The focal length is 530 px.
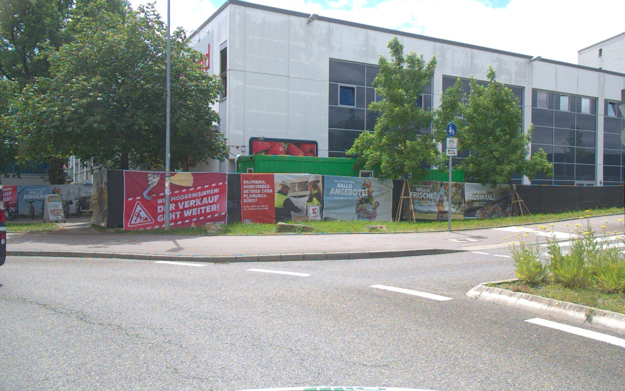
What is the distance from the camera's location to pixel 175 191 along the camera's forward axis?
60.2 feet

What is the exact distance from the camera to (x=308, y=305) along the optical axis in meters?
7.18

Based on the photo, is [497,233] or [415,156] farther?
[415,156]

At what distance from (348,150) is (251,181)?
10.6 m

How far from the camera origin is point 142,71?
17195mm

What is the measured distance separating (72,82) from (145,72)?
2353 mm

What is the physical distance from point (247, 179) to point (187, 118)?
3185mm

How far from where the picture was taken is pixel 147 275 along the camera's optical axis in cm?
1005

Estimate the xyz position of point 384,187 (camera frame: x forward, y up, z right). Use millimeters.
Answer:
(22772, 188, 2904)

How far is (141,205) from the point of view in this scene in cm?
1795

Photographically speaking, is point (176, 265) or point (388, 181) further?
point (388, 181)

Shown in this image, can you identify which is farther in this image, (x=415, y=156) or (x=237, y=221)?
(x=415, y=156)

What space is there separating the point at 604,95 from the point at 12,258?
4180 cm

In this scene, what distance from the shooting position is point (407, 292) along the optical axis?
7927mm

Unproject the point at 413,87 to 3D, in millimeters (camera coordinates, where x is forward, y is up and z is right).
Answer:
(22368, 4248, 4097)

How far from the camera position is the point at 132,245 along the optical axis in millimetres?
13825

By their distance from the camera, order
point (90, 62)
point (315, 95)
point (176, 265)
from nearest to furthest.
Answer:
point (176, 265) < point (90, 62) < point (315, 95)

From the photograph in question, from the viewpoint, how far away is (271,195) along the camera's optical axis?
19874mm

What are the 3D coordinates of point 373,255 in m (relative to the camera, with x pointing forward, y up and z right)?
(11.91, -1.37, 1.26)

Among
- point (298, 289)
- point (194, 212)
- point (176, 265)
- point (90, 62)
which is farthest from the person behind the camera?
point (194, 212)

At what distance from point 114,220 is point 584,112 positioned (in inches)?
1361

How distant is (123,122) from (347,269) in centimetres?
1030

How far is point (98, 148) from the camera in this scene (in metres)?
17.2
